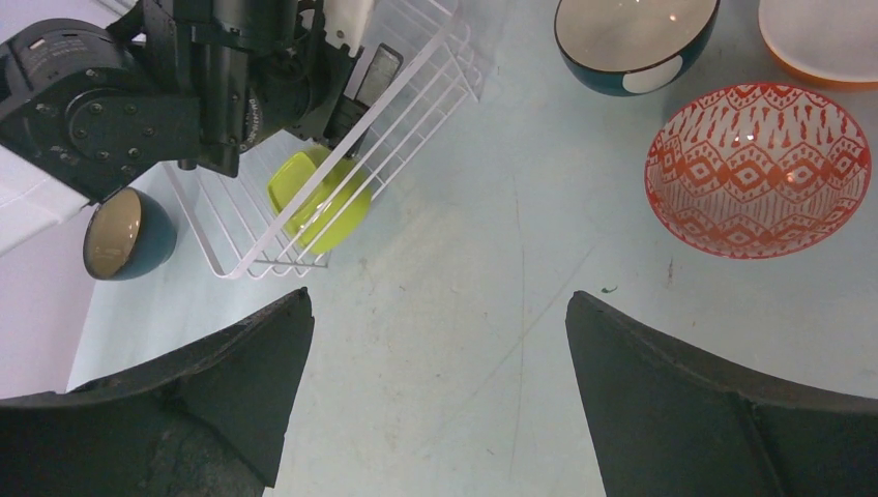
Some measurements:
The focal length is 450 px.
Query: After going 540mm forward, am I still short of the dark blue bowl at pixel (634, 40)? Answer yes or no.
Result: no
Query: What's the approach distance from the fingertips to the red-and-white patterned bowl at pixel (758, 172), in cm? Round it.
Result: It's 15cm.
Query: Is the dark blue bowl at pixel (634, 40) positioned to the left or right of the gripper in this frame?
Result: Hmm, right.
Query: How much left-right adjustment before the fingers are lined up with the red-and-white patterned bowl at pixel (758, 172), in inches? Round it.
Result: Roughly 9in to the right for the red-and-white patterned bowl at pixel (758, 172).
